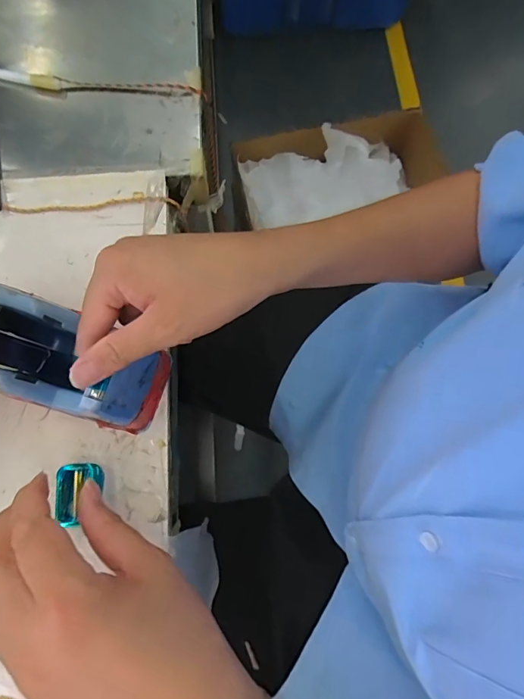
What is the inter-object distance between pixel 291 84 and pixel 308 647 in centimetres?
172.3

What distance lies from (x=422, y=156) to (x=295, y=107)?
88.1cm

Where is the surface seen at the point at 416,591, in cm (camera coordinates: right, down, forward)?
(9.0, 14.2, 26.7)

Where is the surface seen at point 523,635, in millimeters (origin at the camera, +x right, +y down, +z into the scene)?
(113, 124, 201)

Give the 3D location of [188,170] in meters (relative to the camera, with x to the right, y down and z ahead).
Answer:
(-0.073, -0.179, 0.406)

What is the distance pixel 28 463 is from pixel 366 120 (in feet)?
3.024

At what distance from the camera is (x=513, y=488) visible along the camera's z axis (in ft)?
0.724

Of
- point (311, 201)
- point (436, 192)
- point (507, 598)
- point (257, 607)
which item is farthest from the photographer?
point (311, 201)

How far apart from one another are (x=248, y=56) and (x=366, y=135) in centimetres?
80.3

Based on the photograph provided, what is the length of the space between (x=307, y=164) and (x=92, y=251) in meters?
0.578

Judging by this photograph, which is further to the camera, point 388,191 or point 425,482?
point 388,191

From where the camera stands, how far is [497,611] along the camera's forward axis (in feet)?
0.707

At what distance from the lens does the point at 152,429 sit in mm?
352

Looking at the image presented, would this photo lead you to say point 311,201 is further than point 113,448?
Yes

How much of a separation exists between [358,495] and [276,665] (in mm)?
201

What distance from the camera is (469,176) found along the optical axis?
0.335 meters

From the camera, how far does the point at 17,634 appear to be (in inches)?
8.14

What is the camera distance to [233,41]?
1.385 metres

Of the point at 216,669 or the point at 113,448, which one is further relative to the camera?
the point at 113,448

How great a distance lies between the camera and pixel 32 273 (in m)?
0.383

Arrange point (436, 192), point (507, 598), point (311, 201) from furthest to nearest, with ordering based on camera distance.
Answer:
point (311, 201) > point (436, 192) > point (507, 598)

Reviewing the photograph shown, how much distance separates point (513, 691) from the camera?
198 millimetres

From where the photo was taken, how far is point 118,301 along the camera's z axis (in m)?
0.256
